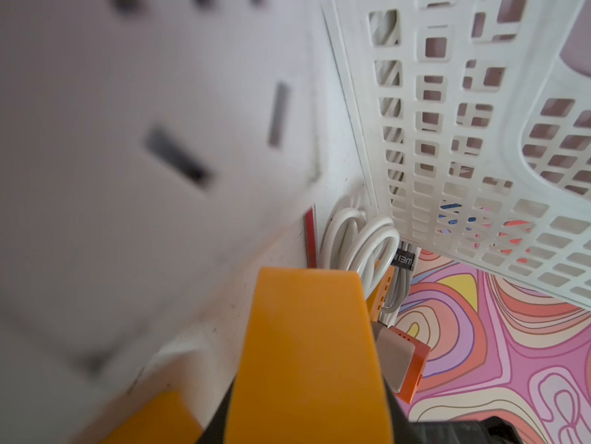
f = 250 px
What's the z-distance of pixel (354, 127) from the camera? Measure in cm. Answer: Somewhere near 16.6 centimeters.
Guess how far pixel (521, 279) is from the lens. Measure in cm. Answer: About 21.9 centimeters.
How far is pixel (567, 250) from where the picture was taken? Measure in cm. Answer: Looks like 15.8 centimeters.
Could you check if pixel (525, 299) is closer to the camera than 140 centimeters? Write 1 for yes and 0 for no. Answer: 1
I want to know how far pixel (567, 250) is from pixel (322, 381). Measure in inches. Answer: 7.9 inches
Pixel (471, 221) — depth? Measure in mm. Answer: Estimated at 186 millimeters.
